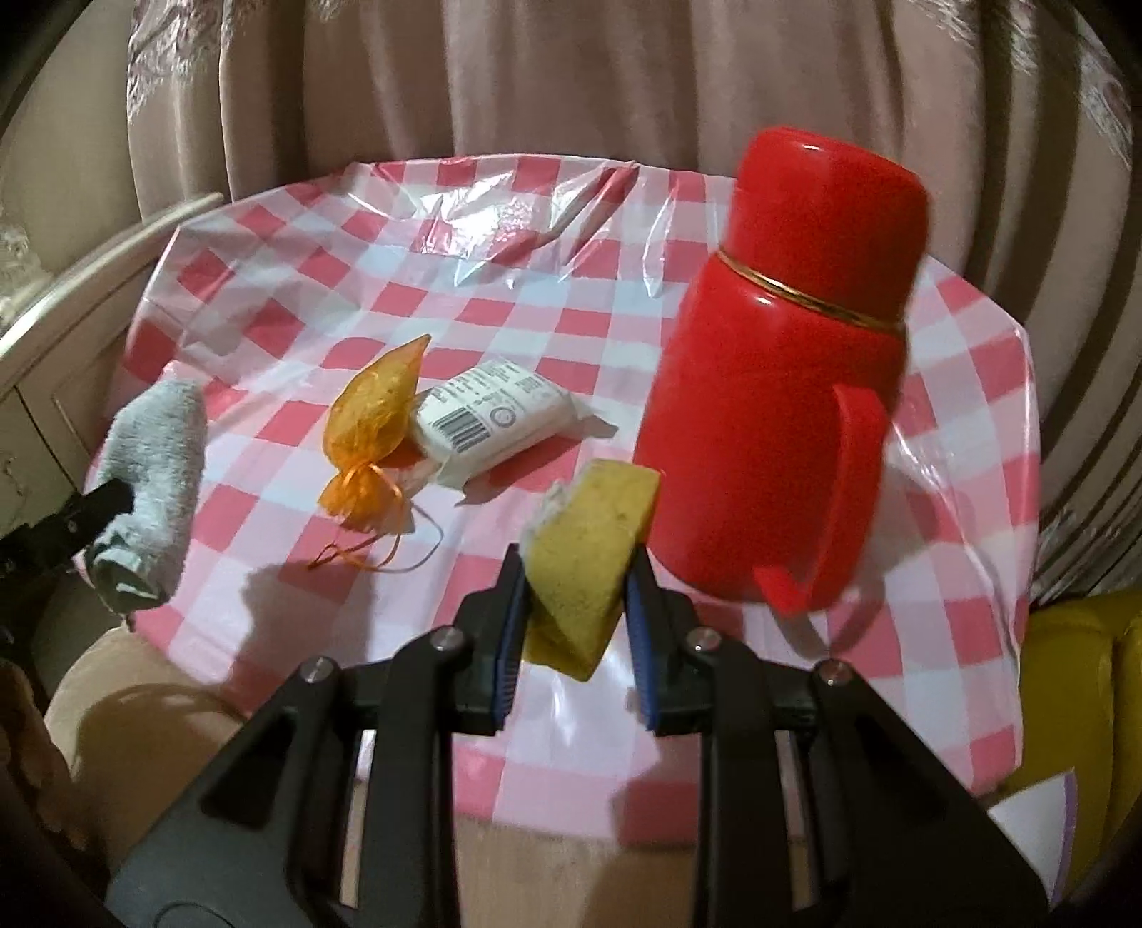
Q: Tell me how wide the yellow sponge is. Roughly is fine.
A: 3 cm
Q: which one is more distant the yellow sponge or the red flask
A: The red flask
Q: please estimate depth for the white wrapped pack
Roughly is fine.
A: 27 cm
